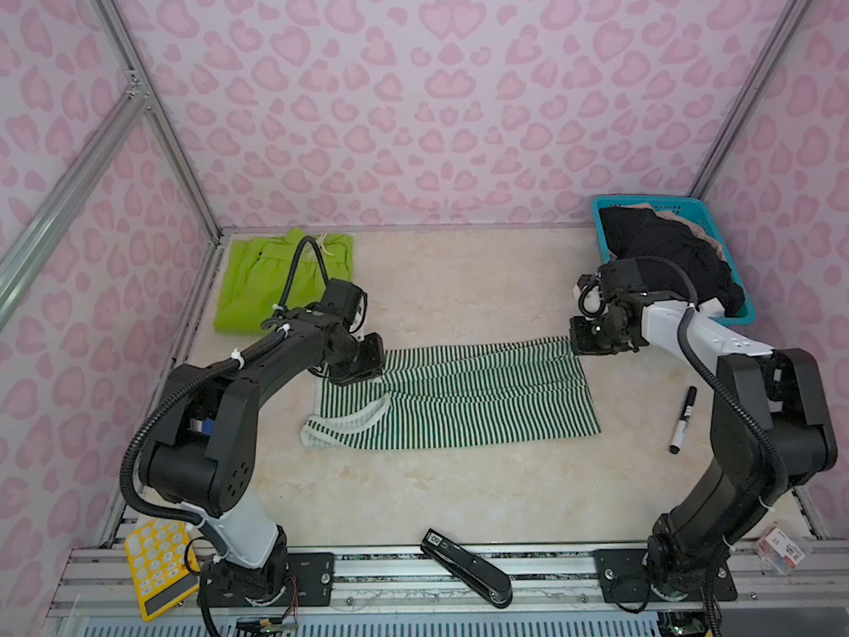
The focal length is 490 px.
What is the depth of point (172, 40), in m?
0.909
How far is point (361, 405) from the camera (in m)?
0.929
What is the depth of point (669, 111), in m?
1.031
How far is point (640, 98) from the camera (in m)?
1.007
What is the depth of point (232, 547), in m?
0.581
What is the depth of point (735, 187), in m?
1.065
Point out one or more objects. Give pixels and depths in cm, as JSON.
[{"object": "teal plastic laundry basket", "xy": [696, 213], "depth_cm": 113.2}, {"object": "aluminium base rail", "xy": [834, 592], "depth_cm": 73.5}, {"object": "small white red box", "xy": [776, 551], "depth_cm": 75.3}, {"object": "black garment in basket", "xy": [709, 279], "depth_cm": 99.3}, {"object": "black stapler", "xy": [486, 580], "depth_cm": 69.8}, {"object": "pink garment in basket", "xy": [667, 213], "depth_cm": 114.7}]
